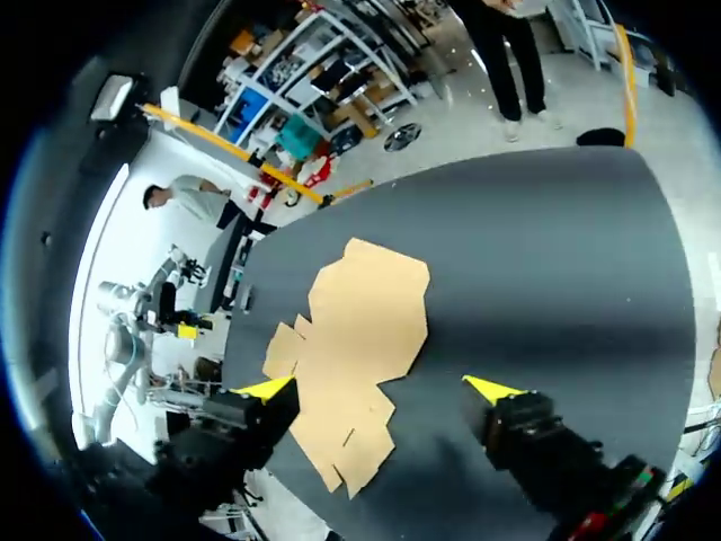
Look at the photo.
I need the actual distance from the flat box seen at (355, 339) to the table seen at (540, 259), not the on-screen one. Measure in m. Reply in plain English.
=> Roughly 0.286 metres.
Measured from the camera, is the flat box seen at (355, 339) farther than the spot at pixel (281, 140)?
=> nope
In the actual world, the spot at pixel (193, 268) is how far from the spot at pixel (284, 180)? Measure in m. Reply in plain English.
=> Around 1.222 metres.
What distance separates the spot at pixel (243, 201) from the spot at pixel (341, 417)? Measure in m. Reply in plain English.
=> They're about 3.724 metres apart.
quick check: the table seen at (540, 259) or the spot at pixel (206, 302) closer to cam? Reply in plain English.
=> That's the table seen at (540, 259).
